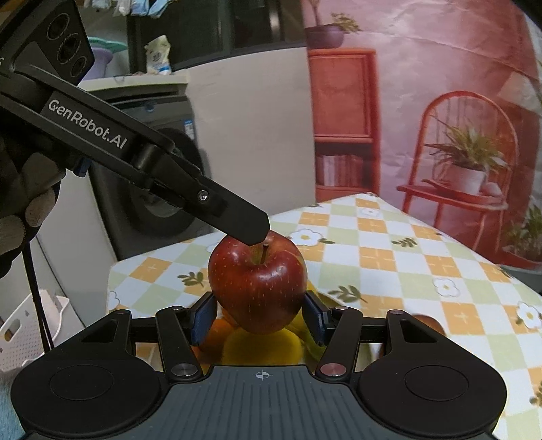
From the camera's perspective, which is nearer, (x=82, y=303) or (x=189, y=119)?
(x=82, y=303)

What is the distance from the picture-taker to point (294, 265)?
0.13 meters

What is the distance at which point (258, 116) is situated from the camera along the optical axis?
3.485ft

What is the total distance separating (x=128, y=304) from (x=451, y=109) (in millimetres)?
917

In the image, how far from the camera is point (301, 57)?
0.86m

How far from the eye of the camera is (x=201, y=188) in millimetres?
101

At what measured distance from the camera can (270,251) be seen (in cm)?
13.6

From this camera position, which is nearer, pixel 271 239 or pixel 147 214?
pixel 271 239

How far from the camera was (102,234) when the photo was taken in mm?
835

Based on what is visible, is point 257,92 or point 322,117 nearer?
point 322,117

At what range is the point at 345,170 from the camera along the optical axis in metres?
0.75

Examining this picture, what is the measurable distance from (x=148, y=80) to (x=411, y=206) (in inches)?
44.83

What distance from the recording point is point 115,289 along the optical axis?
0.33 meters

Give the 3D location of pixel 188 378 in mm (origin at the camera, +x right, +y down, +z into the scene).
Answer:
(-18, 35, 54)

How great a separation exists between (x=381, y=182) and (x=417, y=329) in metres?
0.76

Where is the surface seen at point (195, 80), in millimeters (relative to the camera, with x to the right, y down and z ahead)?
(-324, -792, 1068)

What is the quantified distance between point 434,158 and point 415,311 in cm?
62.1

